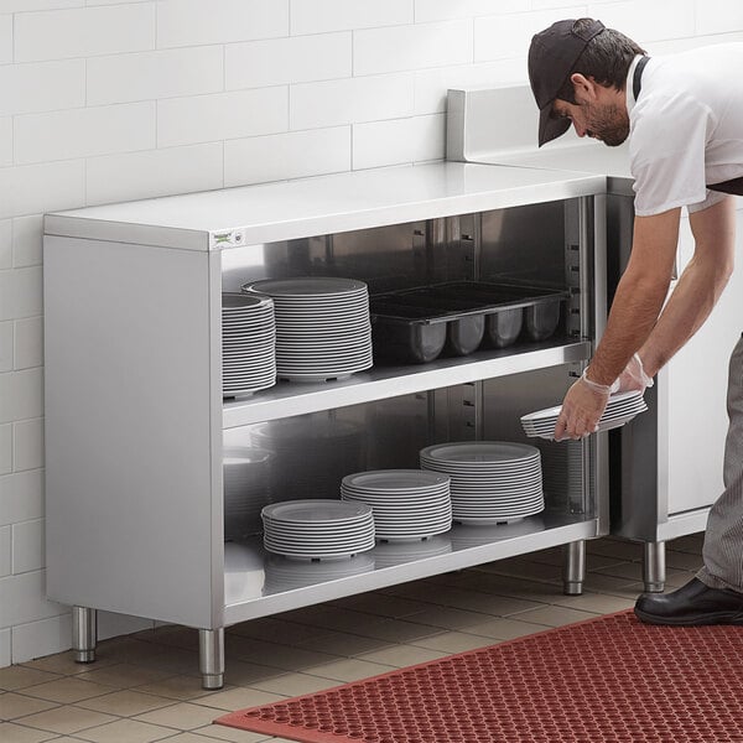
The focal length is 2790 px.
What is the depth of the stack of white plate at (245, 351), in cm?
647.0
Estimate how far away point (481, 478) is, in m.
7.39
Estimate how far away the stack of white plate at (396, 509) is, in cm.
708.4
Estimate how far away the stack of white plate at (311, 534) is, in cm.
680.2
